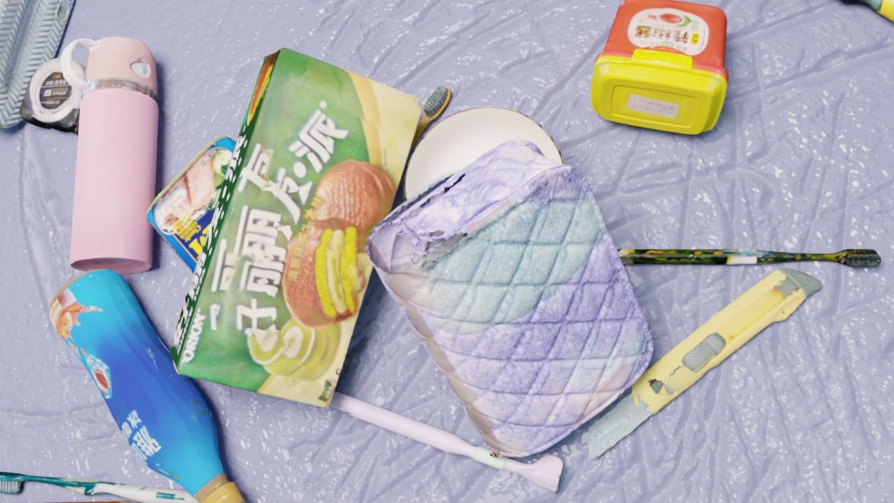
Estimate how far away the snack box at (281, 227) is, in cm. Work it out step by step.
Edge pixels: (347, 71), (245, 390)
Actual span across the view ≈ 24.5 cm
Span in pixels = √((347 − 245)² + (390 − 71)²) = 335 px
Focal length ≈ 830 px
Distance from the camera = focal length × actual span ÷ span in pixels = 830 × 24.5 ÷ 335 = 60.7 cm
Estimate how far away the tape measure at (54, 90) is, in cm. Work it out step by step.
Edge pixels: (55, 58), (55, 129)
Actual span across the view ≈ 6.5 cm
Span in pixels = 129 − 58 = 71 px
Distance from the camera = focal length × actual span ÷ span in pixels = 830 × 6.5 ÷ 71 = 76.0 cm
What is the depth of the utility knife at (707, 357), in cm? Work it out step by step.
Edge pixels: (582, 440), (809, 274)
Actual span across the view ≈ 19.4 cm
Span in pixels = √((809 − 582)² + (440 − 274)²) = 281 px
Distance from the camera = focal length × actual span ÷ span in pixels = 830 × 19.4 ÷ 281 = 57.3 cm
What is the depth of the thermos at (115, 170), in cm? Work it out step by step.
Edge pixels: (107, 37), (119, 273)
Actual span across the view ≈ 19.9 cm
Span in pixels = √((119 − 107)² + (273 − 37)²) = 236 px
Distance from the camera = focal length × actual span ÷ span in pixels = 830 × 19.9 ÷ 236 = 70.0 cm
